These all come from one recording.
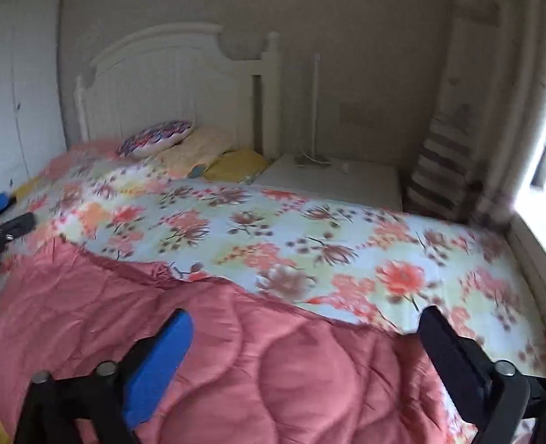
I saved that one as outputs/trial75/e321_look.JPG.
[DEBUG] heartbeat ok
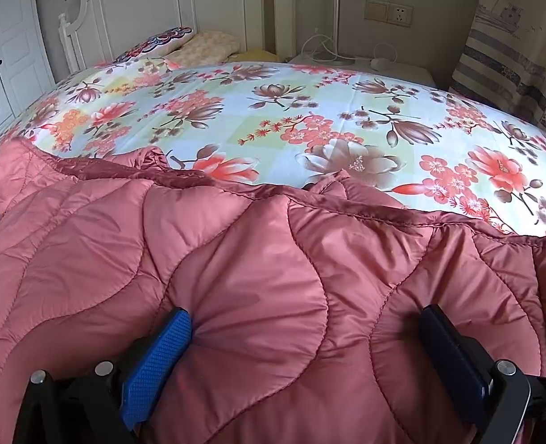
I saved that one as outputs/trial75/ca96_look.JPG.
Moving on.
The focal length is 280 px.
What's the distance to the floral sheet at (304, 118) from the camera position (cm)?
About 27.4 cm
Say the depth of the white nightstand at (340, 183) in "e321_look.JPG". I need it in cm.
About 96.9 cm
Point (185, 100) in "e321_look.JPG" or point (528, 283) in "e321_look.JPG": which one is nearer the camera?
Point (528, 283) in "e321_look.JPG"
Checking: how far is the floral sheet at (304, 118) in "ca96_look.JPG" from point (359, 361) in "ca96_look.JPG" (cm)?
About 24.5 cm
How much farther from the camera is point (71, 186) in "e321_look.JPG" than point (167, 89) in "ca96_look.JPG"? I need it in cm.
22.2 cm
